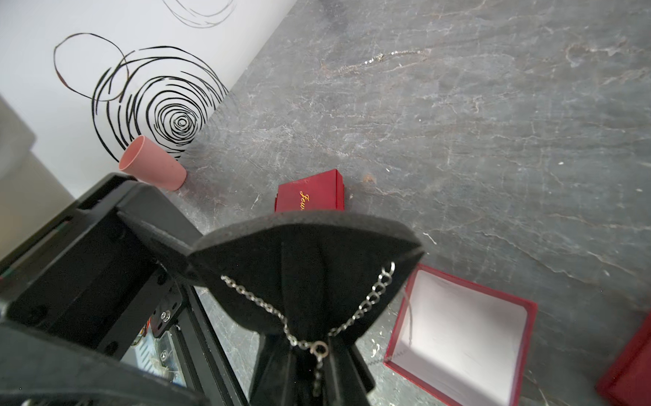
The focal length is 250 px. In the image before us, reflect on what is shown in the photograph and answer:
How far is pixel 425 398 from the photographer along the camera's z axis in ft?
0.670

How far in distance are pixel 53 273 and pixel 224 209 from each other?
333 mm

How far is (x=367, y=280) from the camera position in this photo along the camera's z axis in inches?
3.06

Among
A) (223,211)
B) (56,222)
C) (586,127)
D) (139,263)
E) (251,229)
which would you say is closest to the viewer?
(251,229)

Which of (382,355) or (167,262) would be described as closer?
(167,262)

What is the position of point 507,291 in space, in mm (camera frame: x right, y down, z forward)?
(145, 66, 209)

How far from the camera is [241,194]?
1.366 ft

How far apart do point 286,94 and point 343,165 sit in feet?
0.750

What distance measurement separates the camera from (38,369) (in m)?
0.073

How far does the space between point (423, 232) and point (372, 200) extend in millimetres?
68

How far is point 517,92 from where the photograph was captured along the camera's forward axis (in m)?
0.271

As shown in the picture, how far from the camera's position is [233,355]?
296 millimetres

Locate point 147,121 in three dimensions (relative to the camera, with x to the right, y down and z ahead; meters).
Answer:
(-0.436, -0.185, 0.573)

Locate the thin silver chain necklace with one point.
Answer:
[365,306]

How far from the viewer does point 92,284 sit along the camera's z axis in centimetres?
11.0

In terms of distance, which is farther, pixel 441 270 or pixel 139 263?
pixel 441 270

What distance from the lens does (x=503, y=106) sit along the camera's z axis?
27.3cm

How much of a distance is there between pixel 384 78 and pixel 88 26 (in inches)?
22.70
